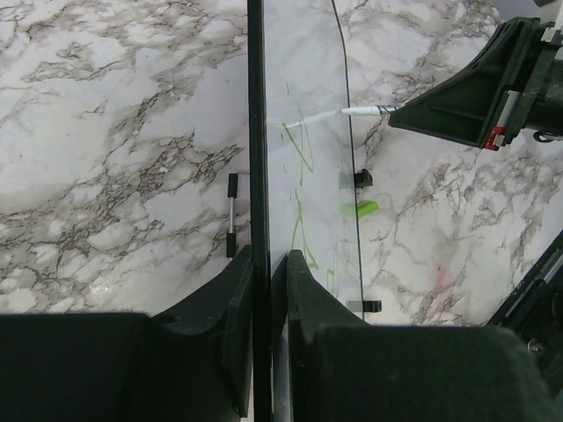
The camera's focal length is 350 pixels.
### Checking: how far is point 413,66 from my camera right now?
50.8 centimetres, roughly.

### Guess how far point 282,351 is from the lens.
The depth is 12.1 centimetres.

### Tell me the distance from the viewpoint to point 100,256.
32.4 centimetres.

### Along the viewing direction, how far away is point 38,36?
33.8 centimetres, roughly.

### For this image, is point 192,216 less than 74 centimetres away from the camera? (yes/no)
Yes.

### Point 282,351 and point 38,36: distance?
Roughly 39.6 centimetres in a straight line.

